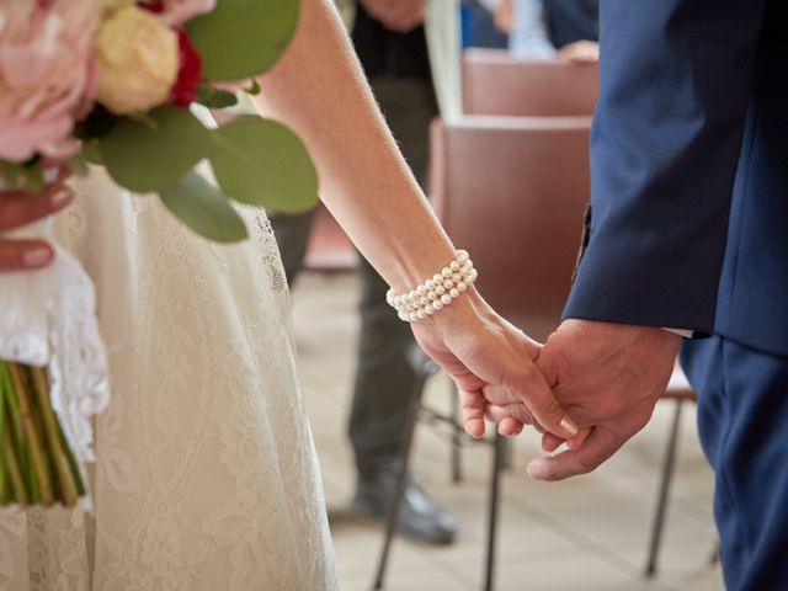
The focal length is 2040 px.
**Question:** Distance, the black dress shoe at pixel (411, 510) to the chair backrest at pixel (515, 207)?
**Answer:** ~71 cm

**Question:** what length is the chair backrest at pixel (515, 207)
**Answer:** ~42 cm

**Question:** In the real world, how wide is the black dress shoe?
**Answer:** ~10 cm

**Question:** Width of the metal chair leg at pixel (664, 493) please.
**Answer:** ~2 cm

